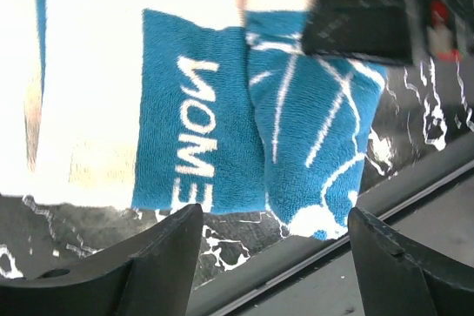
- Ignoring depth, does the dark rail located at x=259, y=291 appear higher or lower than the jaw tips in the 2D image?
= lower
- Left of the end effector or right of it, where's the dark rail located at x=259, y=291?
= left
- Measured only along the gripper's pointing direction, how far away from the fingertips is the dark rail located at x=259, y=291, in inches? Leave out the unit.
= 1.2
